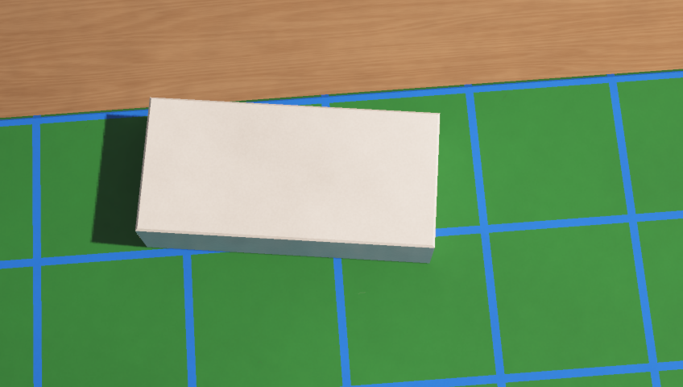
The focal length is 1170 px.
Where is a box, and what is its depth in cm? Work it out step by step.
Location: (289, 180)
Opposite edges: (141, 171), (437, 188)
Span in the image = sqrt((437 - 141)**2 + (188 - 171)**2) = 296 px
True span ~ 10.7 cm
Distance from the camera = focal length * true span / span in the image = 1170 * 10.7 / 296 = 42.3 cm
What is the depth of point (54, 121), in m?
0.459
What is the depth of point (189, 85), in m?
1.358
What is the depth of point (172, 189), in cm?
42.3
